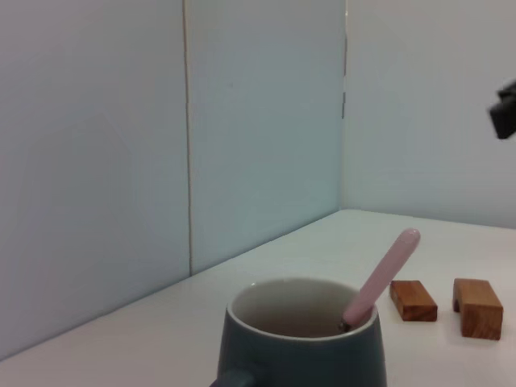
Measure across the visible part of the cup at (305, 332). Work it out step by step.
Real size ≈ 7.8 cm
Endpoints: (222, 332), (380, 332)
Size in pixels = 380 - 222 = 158 px
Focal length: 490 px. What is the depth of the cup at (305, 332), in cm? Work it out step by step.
Depth = focal length × real size / size in pixels = 490 × 7.8 / 158 = 24.2 cm
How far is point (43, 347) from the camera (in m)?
0.394
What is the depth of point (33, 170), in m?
0.374
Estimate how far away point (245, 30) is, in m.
0.576
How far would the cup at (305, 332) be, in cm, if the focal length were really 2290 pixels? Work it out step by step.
Depth = focal length × real size / size in pixels = 2290 × 7.8 / 158 = 113.1 cm
